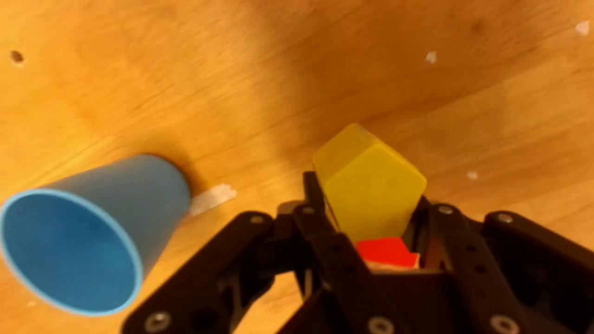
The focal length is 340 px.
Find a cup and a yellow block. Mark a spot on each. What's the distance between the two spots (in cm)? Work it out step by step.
Cup: pixel (87, 226), depth ~ 22.6 cm
Yellow block: pixel (372, 183), depth ~ 13.4 cm
Gap in the image plane ~ 17.2 cm
Depth gap = 22.6 - 13.4 = 9.2 cm
Straight-line distance = sqrt(gap in the image plane**2 + depth gap**2) = sqrt(17.2**2 + 9.2**2) = 19.5 cm
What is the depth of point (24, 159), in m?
0.251
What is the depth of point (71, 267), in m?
0.202
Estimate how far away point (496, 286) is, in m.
0.079
